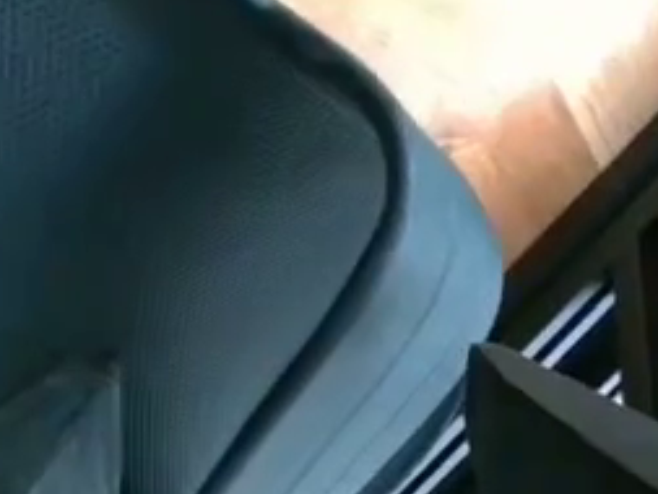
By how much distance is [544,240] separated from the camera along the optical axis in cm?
25.5

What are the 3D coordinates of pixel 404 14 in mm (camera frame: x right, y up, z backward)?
(15, 48, -177)

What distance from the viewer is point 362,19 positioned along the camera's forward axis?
172mm

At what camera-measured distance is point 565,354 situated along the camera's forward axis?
26.6 centimetres

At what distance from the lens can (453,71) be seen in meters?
0.196

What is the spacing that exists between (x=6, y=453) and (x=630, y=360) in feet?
0.663

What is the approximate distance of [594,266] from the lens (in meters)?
0.251

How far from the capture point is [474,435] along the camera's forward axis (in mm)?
105

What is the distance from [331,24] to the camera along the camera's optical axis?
0.168 meters

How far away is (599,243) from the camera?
25.2 cm

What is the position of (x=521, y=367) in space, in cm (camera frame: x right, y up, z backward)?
(2.2, -1.4, -10.0)

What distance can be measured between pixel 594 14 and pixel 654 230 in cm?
6.8

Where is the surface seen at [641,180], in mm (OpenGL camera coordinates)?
(87, 19, -250)

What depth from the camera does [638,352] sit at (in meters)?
0.238

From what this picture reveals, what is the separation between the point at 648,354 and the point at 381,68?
11.3cm
